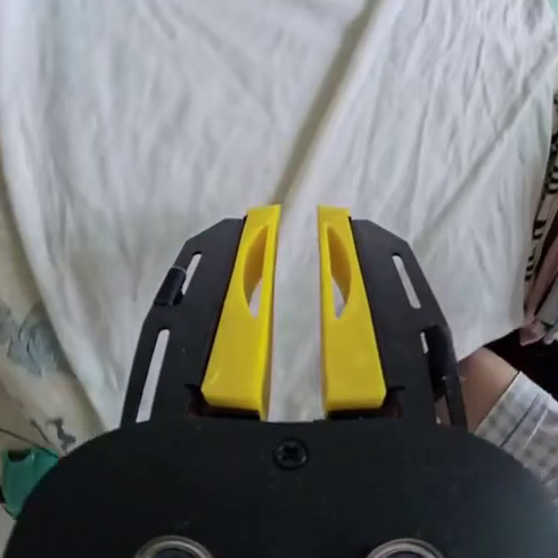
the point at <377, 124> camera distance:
0.22 metres
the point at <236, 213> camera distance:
0.23 metres
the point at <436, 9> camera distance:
0.19 metres
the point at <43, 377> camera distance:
0.25 metres
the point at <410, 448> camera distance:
0.05 metres
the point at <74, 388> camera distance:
0.27 metres
